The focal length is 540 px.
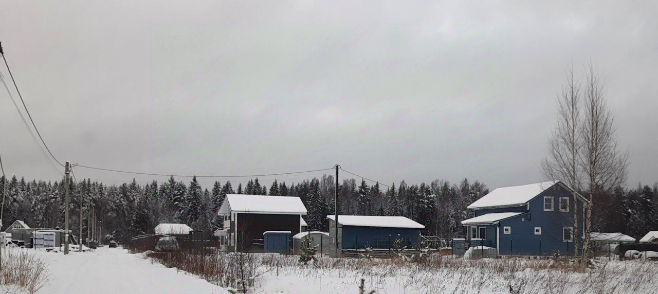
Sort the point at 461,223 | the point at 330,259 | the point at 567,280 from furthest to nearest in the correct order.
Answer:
the point at 461,223 > the point at 330,259 > the point at 567,280

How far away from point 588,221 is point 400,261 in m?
10.2

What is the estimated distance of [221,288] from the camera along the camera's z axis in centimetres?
1541

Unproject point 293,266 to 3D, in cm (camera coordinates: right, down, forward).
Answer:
(-156, 522, 2367)

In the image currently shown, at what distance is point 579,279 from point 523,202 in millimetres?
26381

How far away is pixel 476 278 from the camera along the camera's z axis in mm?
17828

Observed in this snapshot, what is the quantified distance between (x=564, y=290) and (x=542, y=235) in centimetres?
3037

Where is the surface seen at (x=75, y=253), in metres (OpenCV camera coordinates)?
(-21.00, 8.85, 44.94)

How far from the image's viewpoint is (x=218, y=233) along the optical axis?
187 feet

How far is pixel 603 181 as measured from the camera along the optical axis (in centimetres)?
2852

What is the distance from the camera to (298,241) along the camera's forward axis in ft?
157

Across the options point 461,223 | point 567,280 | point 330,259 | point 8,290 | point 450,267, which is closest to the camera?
point 8,290

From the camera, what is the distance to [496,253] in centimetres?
4094

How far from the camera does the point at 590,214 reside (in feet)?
91.0

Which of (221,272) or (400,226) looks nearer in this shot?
(221,272)

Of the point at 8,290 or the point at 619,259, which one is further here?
the point at 619,259

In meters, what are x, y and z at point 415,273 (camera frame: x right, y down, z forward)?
(3.12, 4.57, 19.62)

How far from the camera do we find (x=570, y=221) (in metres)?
34.2

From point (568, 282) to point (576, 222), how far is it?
1912 cm

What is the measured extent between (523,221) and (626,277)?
2608 centimetres

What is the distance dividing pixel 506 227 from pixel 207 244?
2347 cm

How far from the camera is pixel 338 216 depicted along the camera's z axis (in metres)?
50.4

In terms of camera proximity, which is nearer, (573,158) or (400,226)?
(573,158)
